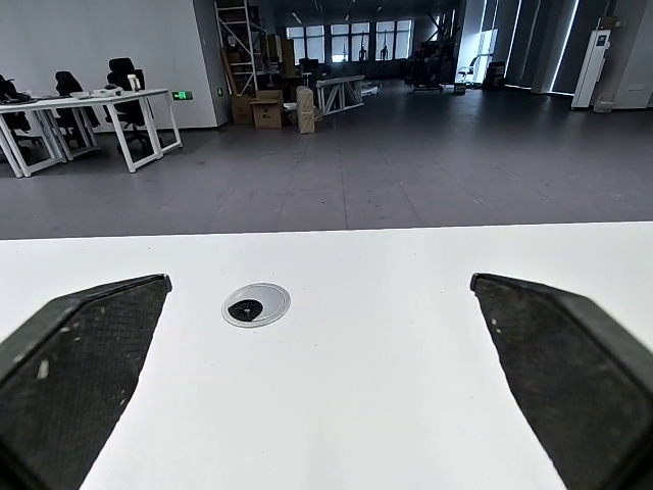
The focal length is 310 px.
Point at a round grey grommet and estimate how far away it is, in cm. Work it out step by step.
Location: (256, 303)
Endpoints: (222, 313), (289, 298)
Span in pixels = √((289 − 222)² + (313 − 298)²) = 69 px
Physical span ≈ 5.9 cm
Depth = focal length × physical span / span in pixels = 310 × 5.9 / 69 = 26.5 cm
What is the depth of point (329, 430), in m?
0.181
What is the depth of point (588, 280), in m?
0.282
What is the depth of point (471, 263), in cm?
31.1
